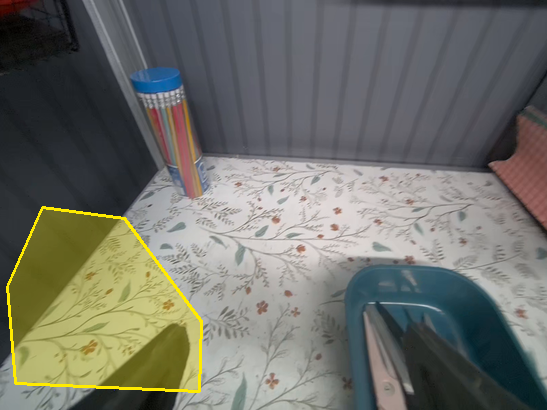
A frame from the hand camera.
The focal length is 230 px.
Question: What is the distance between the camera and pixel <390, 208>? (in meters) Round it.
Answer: 0.42 meters

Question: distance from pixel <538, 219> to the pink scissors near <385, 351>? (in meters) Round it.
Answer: 0.39 meters

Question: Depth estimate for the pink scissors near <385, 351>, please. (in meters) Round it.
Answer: 0.25 meters

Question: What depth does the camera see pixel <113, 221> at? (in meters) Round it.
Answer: 0.50 meters

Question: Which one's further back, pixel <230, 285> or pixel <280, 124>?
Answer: pixel <280, 124>

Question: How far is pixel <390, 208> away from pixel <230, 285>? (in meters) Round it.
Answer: 0.31 meters

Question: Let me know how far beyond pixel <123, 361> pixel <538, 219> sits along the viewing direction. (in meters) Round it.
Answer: 0.08 meters

